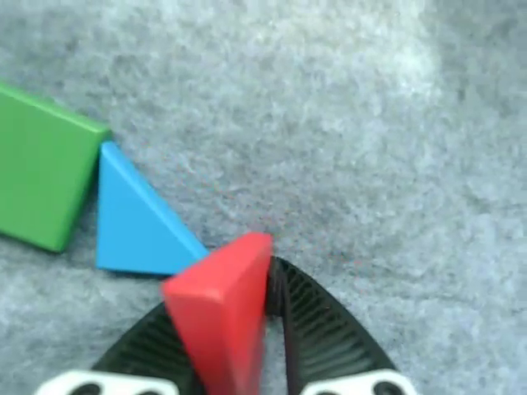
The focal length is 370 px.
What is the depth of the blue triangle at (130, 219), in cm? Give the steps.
Real size: about 1.9 cm
Opposite edges: (96, 249), (158, 196)
Size in the image = sqrt((158 - 96)^2 + (249 - 196)^2) = 82 px
Depth = focal length * real size / size in the image = 370 * 1.9 / 82 = 8.6 cm
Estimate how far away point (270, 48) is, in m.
0.099
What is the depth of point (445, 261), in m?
0.115
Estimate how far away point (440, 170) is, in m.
0.112
